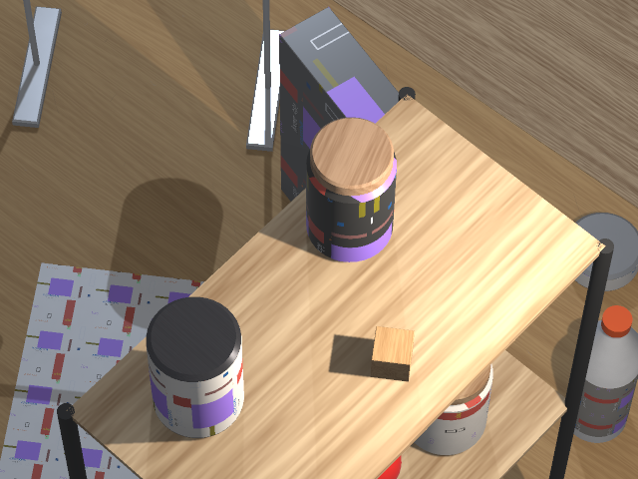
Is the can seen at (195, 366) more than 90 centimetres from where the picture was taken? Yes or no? Yes
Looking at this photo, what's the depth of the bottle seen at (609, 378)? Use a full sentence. In camera coordinates, the bottle seen at (609, 378) has a depth of 259 centimetres.
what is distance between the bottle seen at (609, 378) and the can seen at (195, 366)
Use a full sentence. The actual distance between the bottle seen at (609, 378) and the can seen at (195, 366) is close to 74 centimetres.
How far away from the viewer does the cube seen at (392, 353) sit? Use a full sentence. Measured from the camera, the cube seen at (392, 353) is 205 centimetres away.
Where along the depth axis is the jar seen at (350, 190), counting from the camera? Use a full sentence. Relative to the camera, the jar seen at (350, 190) sits at a depth of 203 centimetres.
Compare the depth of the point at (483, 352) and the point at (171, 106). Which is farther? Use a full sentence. Out of the point at (483, 352) and the point at (171, 106), the one further from the camera is the point at (171, 106).
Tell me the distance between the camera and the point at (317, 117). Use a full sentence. In camera coordinates, the point at (317, 117) has a depth of 263 centimetres.
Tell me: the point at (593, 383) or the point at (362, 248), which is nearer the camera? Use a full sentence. Comparing the point at (593, 383) with the point at (362, 248), the nearer to the camera is the point at (362, 248).
